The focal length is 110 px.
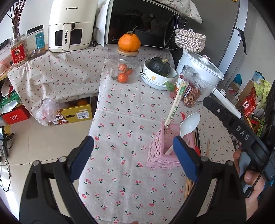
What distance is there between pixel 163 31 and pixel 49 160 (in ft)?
3.118

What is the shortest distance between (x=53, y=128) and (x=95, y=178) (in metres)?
0.540

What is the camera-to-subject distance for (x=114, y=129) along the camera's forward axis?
11.01 inches

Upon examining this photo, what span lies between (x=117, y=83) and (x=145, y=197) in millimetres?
387

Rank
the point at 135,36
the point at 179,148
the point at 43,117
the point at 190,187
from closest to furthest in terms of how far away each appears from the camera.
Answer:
the point at 179,148, the point at 190,187, the point at 135,36, the point at 43,117

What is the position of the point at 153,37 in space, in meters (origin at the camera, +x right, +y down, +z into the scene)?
(0.107, -0.373, 0.459)

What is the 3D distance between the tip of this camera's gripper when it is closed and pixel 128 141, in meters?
0.145

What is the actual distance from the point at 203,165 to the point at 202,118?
39.6 cm

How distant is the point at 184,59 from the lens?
387mm

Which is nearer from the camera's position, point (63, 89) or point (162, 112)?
point (162, 112)

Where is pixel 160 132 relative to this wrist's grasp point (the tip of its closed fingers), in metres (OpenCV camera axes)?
(0.055, 0.013, 0.074)

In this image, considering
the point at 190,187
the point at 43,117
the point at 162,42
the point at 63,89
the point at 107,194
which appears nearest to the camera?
the point at 107,194

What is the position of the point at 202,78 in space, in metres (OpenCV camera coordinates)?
(0.280, -0.119, 0.345)

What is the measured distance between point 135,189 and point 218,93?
0.498m

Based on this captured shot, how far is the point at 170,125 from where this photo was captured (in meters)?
0.206

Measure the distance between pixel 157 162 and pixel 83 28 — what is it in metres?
0.547

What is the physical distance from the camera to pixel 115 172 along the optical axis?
0.206 meters

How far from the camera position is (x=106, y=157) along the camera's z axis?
0.226 m

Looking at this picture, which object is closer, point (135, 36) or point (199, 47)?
point (135, 36)

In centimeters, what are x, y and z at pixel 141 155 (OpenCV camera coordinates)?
(2.2, 11.8, 24.8)

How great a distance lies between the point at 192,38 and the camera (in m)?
0.341

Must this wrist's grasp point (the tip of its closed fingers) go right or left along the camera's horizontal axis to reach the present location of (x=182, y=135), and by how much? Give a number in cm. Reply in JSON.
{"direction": "right", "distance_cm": 10.1}

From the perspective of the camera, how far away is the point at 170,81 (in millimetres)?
384

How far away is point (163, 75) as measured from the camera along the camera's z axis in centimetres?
40.3

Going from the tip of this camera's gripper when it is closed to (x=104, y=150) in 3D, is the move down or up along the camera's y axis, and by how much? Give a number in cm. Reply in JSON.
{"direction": "down", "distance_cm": 6.6}

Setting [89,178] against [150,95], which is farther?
[150,95]

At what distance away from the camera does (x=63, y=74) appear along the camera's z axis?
0.405 meters
